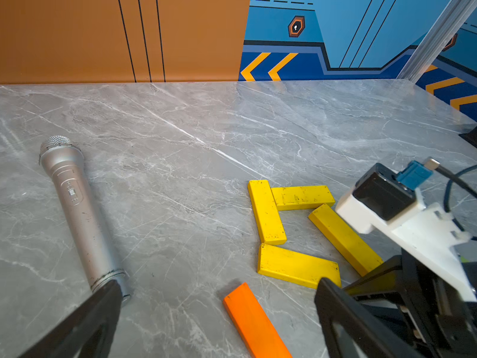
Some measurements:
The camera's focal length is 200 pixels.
lateral and vertical fingertip move to the orange block at pixel (254, 327): 3.3 centimeters right, 11.9 centimeters down.
gripper tip distance to the bright yellow rectangular bar at pixel (294, 198): 22.2 centimeters.
the microphone at pixel (60, 155) L/R of the fingertips: Left.
distance from camera to the orange block at pixel (254, 327): 19.1 centimeters.
forward distance from fingertips along the approach axis to the microphone at pixel (60, 155): 18.0 centimeters.
